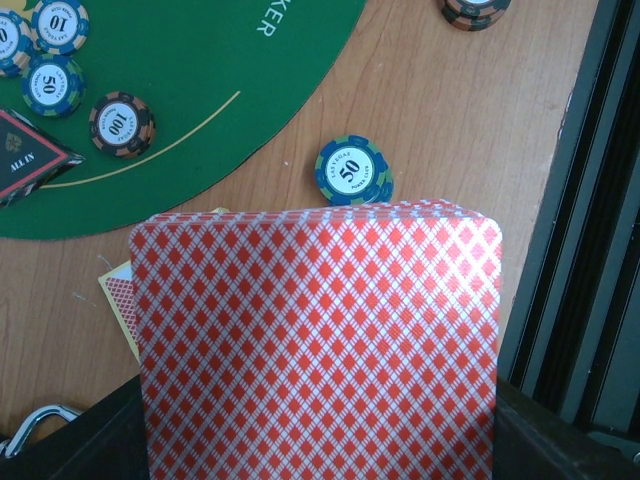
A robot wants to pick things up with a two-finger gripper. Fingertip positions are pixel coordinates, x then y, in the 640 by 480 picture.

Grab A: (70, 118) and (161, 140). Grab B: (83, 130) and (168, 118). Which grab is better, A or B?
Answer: B

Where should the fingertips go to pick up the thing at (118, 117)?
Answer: [[109, 172], [143, 81]]

